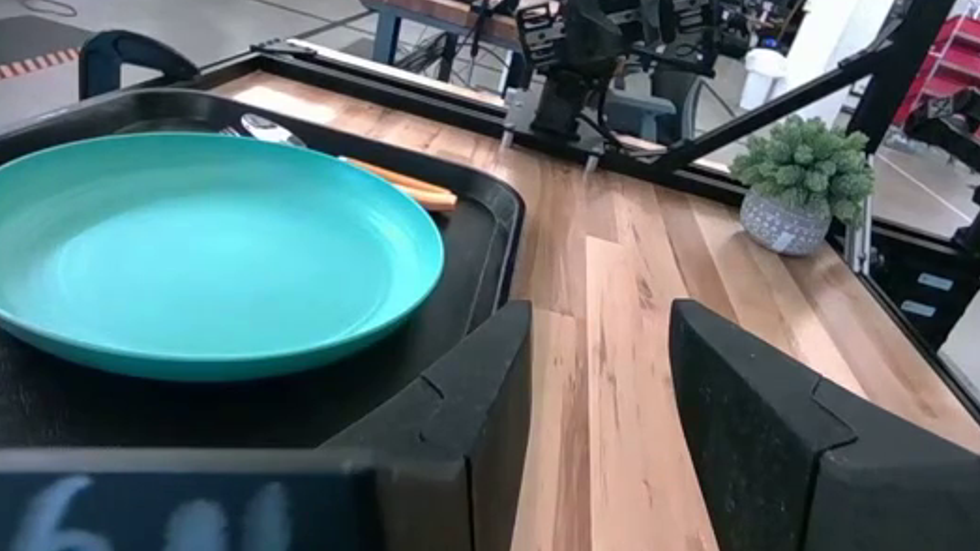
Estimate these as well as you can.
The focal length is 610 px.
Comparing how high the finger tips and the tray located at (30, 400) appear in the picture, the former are higher.
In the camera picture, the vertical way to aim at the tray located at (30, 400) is down.
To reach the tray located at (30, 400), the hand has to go left.
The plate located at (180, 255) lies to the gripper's left.
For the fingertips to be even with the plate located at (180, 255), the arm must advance 24.0cm.
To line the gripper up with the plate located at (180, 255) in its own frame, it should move 23.8cm to the left and 8.7cm down.
